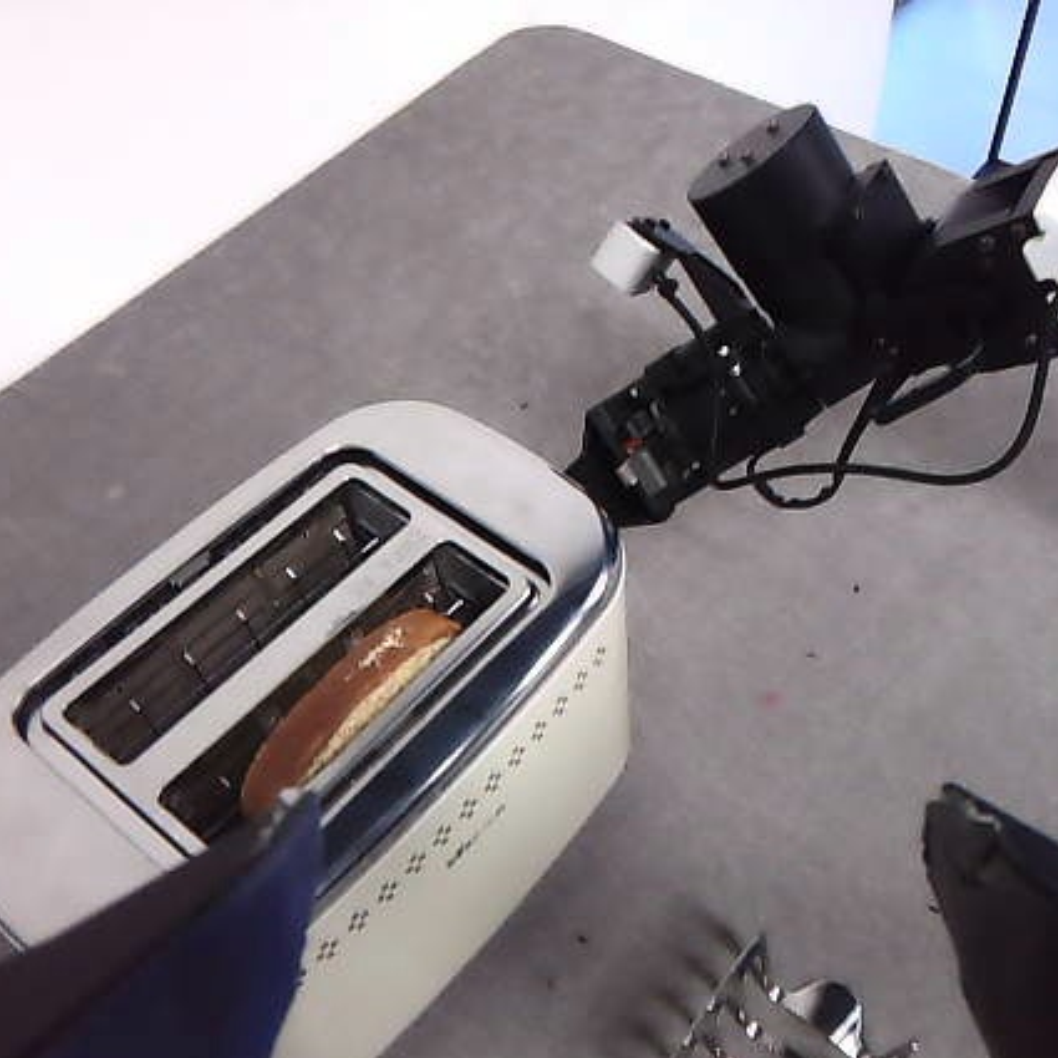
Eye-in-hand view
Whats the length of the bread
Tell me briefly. I make the bread about 9.5 centimetres.
